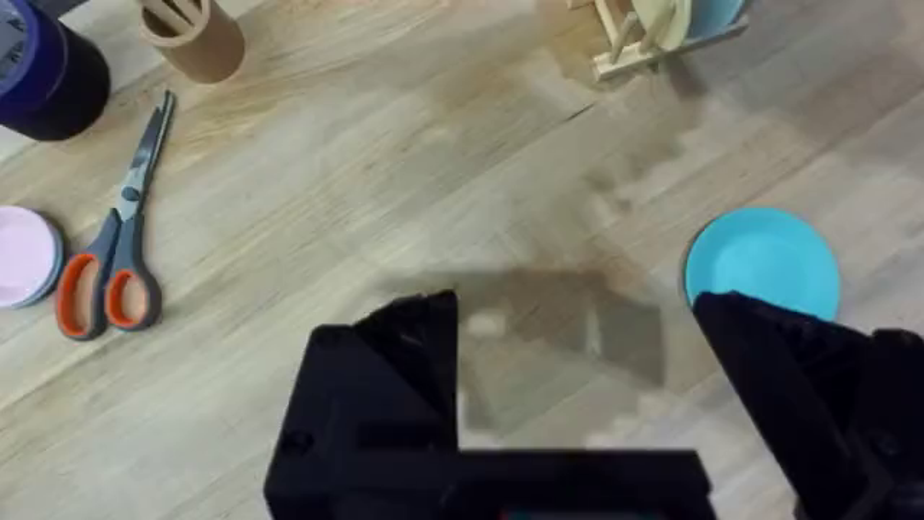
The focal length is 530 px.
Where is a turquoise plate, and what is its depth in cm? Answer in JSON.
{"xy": [761, 260], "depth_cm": 40.6}
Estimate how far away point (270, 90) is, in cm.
43.9
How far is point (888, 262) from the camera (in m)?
0.406
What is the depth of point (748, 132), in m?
0.422
